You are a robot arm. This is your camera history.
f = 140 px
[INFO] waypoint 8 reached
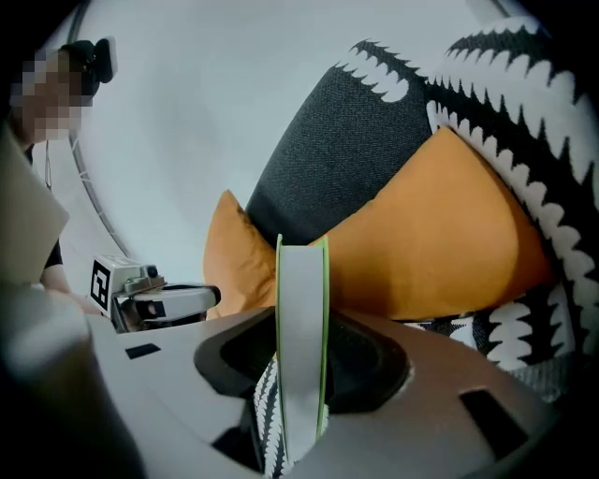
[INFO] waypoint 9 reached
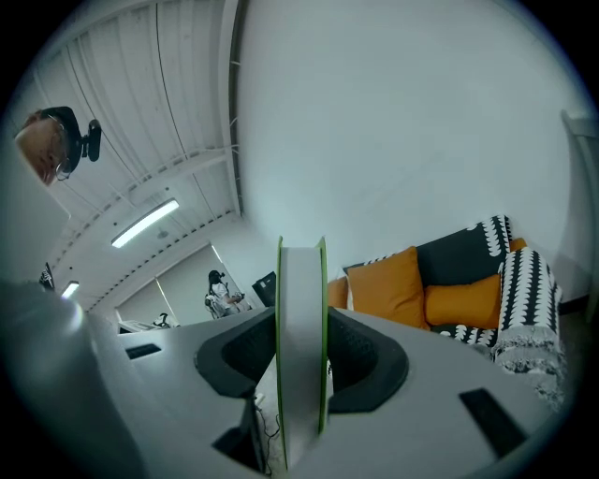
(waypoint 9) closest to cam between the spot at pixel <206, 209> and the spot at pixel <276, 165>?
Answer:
The spot at pixel <276, 165>.
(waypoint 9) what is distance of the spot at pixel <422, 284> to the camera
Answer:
About 503 mm.
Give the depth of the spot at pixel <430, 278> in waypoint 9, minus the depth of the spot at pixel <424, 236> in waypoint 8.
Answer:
387 mm.
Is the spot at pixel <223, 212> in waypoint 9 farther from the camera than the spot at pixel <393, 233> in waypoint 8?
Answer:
Yes.
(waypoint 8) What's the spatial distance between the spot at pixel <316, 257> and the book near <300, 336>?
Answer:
About 50 mm.
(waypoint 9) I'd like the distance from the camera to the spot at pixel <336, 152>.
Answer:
About 634 mm.
